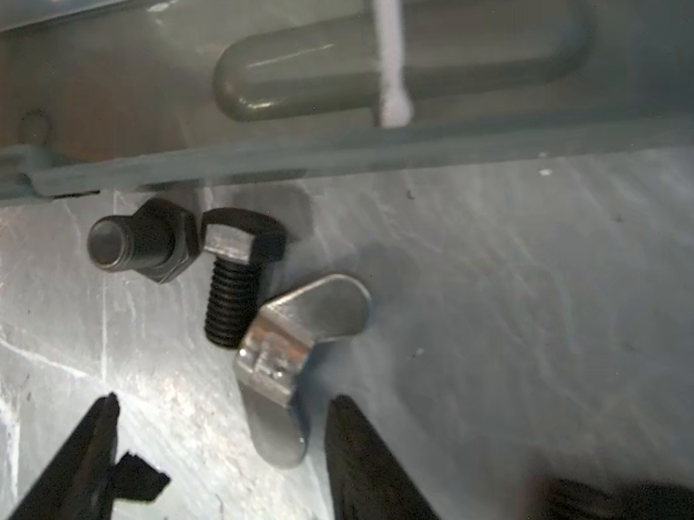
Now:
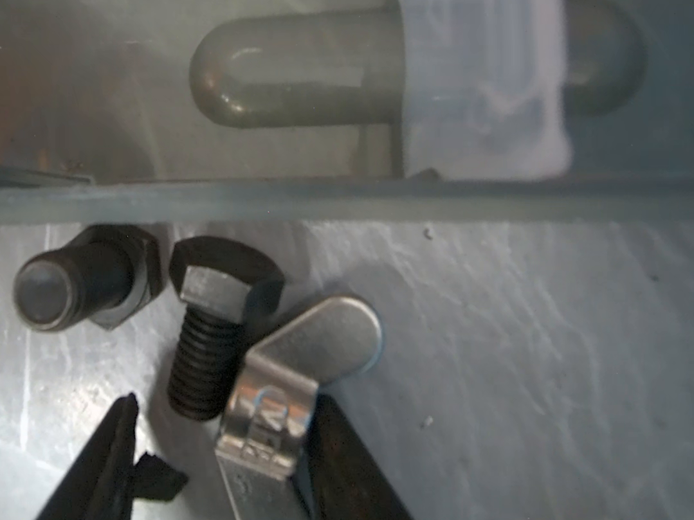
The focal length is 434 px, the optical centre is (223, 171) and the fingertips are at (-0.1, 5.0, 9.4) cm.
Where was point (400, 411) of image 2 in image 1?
[394, 344]
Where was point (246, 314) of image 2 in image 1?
[253, 257]
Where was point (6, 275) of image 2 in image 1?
[84, 243]
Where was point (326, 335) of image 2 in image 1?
[325, 303]
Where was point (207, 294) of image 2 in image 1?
[222, 244]
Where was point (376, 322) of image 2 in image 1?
[366, 293]
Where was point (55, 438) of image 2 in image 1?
[126, 371]
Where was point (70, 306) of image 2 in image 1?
[124, 250]
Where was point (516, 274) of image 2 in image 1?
[489, 224]
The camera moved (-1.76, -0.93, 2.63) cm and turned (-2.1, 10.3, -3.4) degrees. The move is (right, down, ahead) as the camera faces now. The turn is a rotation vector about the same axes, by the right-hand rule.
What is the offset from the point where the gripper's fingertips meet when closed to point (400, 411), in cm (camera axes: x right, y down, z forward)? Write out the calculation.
In image 1: (394, 344)
Lens distortion: small
Without the rotation = (394, 344) rotated by (2.1, -10.3, 3.4) degrees = (298, 325)
Shift in x = 298 - 400 = -102 px
Pixels from centre = 298 - 223 = 75 px
Depth = (focal length × move right - pixels from centre × move ahead) / shift = (434 × (-1.76) - 75 × 2.63) / (-102) = (-763.84 - 197.25) / (-102) = -961.09 / (-102) = 9.4 cm
Right of the camera ≈ 3.9 cm
Down from the camera ≈ 4.9 cm
Offset = (right, down, depth) - fingertips = (3.9, 4.9, 9.4) - (-0.1, 5.0, 9.4) = (4.0, -0.1, 0.0) cm
Between the fingers? maybe
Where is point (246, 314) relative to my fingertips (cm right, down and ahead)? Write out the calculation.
In image 1: (253, 257)
Lens distortion: small
Without the rotation = (253, 257) rotated by (2.1, -10.3, 3.4) degrees = (170, 240)
Shift in x = 170 - 246 = -76 px
Pixels from centre = 170 - 223 = -53 px
Depth = (focal length × move right - pixels from centre × move ahead) / shift = (434 × (-1.76) - (-53) × 2.63) / (-76) = (-763.84 - (-139.39)) / (-76) = -624.45 / (-76) = 8.2 cm
Right of the camera ≈ 0.4 cm
Down from the camera ≈ 2.5 cm
Offset = (right, down, depth) - fingertips = (0.4, 2.5, 8.2) - (-0.1, 5.0, 9.4) = (0.5, -2.5, -1.2) cm
Between the fingers? no
